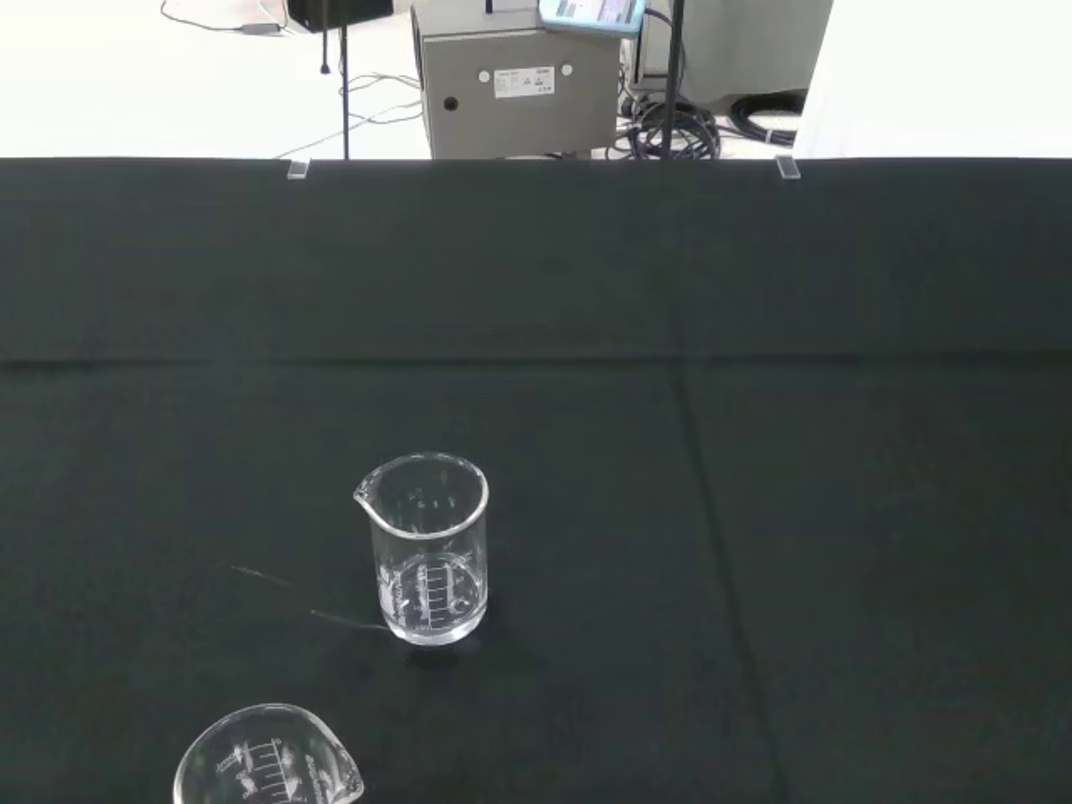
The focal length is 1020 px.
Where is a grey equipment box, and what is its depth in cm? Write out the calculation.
Position in the image: (515, 77)
Opposite edges: (421, 79), (617, 79)
Size in the image = 617 − 421 = 196 px
Real size ≈ 39.2 cm
Depth = focal length × real size ÷ size in the image = 1020 × 39.2 ÷ 196 = 204.0 cm
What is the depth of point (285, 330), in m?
0.828
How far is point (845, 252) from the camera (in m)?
0.935
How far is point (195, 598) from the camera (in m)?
0.623
